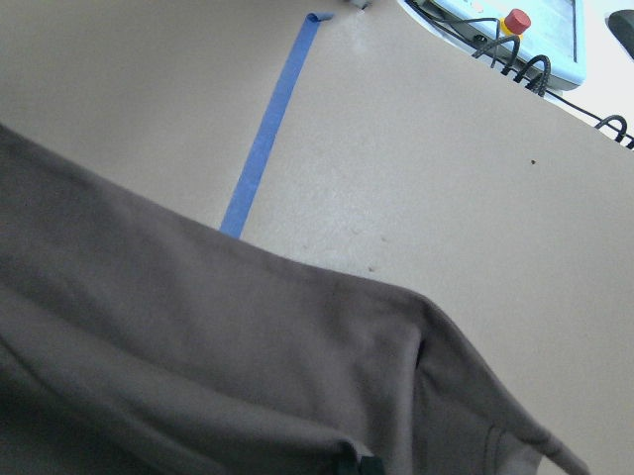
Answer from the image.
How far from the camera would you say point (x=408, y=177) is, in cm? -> 27.7 cm
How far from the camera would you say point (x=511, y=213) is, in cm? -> 30.3 cm
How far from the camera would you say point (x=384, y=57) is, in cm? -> 31.5 cm
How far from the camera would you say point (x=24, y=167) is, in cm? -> 18.2 cm
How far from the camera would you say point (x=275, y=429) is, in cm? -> 16.1 cm
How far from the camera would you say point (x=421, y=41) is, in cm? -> 34.1 cm
